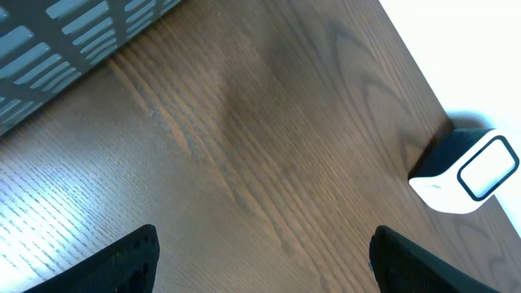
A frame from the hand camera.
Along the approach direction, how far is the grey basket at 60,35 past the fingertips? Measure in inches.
Roughly 2.8 in ahead of the tips.
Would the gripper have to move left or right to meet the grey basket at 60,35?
The answer is left.
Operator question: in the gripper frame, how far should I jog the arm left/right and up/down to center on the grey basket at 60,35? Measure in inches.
You'd move 3.9 in to the left and 2.5 in up.
